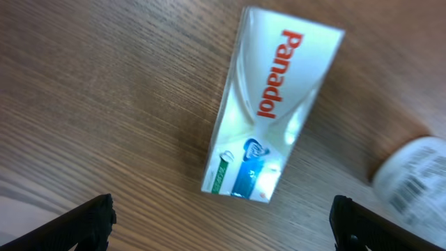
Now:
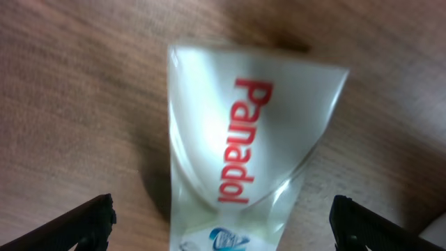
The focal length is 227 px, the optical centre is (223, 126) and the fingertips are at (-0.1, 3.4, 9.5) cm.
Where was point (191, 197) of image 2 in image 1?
[240, 110]
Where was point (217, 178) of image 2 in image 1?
[260, 96]
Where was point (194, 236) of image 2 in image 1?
[233, 145]
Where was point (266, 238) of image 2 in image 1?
[280, 149]
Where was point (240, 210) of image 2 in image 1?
[269, 123]
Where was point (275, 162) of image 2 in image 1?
[297, 88]
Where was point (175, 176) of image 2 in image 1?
[232, 93]
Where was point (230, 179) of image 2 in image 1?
[268, 98]
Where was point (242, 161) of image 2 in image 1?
[277, 84]
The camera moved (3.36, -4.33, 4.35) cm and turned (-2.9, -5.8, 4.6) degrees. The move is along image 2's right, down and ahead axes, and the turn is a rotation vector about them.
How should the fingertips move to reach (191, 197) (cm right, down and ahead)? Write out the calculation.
In image 1: (240, 110)
Lens distortion: small
With the camera's turn undone = (240, 110) rotated by (2.9, 5.8, -4.6) degrees = (262, 96)
Shift in y = 96 − 197 = -101 px
Pixels from centre = 96 − 126 = -30 px
Depth = (focal length × move down − pixels from centre × move ahead) / shift = (227 × (-4.33) − (-30) × 4.35) / (-101) = (-982.91 − (-130.5)) / (-101) = -852.41 / (-101) = 8.4 cm
Right of the camera = (x − centre x) × depth / focal length = (191 − 223) × 8.4 / 227 = -1.2 cm
Down from the camera = (y − centre y) × depth / focal length = (197 − 126) × 8.4 / 227 = 2.6 cm
From the fingertips = (right, down, depth) − fingertips = (-1.2, 2.6, 8.4) − (-0.1, 3.4, 9.5) = (-1.1, -0.8, -1.1) cm
Between the fingers? maybe
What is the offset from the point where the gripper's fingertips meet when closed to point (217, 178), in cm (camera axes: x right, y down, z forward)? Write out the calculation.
In image 1: (260, 96)
Lens distortion: small
With the camera's turn undone = (260, 96) rotated by (2.9, 5.8, -4.6) degrees = (281, 80)
Shift in y = 80 − 178 = -98 px
Pixels from centre = 80 − 126 = -46 px
Depth = (focal length × move down − pixels from centre × move ahead) / shift = (227 × (-4.33) − (-46) × 4.35) / (-98) = (-982.91 − (-200.1)) / (-98) = -782.81 / (-98) = 8.0 cm
Right of the camera = (x − centre x) × depth / focal length = (217 − 223) × 8.0 / 227 = -0.2 cm
Down from the camera = (y − centre y) × depth / focal length = (178 − 126) × 8.0 / 227 = 1.8 cm
From the fingertips = (right, down, depth) − fingertips = (-0.2, 1.8, 8.0) − (-0.1, 3.4, 9.5) = (-0.1, -1.6, -1.5) cm
Between the fingers? no
